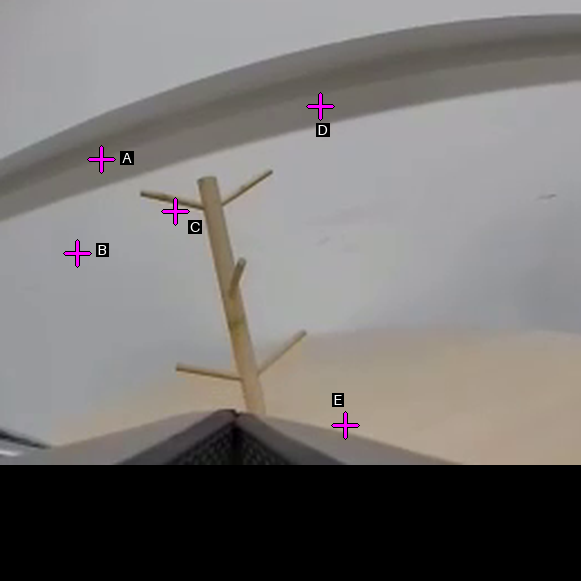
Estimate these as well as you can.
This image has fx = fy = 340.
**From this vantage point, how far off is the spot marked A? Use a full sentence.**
The estimated depth of the spot marked A from the camera is 974 millimetres.

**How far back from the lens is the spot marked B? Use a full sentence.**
The camera sees the spot marked B at a depth of 964 millimetres.

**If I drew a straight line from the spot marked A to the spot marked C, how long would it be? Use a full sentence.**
The vector from the spot marked A to the spot marked C has a length of 324 millimetres.

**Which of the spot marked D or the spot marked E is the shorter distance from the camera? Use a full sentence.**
Between the spot marked E and the spot marked D, the nearer to the camera turns out to be the spot marked E.

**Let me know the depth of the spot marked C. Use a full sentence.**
From the look of it, the spot marked C is 952 millimetres from the camera.

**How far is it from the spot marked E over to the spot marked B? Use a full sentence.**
The actual distance between the spot marked E and the spot marked B is close to 970 millimetres.

